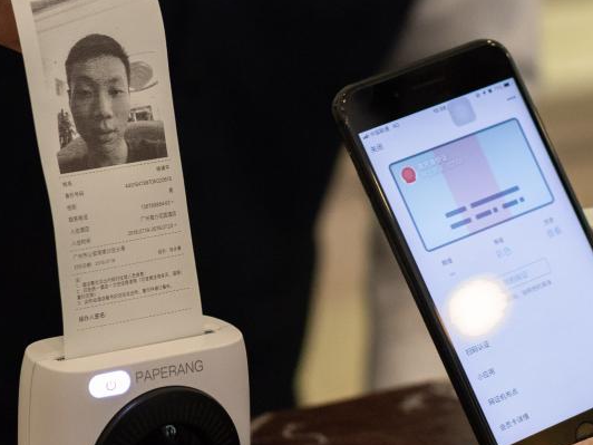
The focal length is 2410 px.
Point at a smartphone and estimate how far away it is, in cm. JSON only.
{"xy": [496, 252], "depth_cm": 91.3}
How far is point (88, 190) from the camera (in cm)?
84.3
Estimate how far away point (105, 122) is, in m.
0.846
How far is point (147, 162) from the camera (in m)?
0.856
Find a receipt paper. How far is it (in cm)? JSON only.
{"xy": [108, 148], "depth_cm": 84.7}
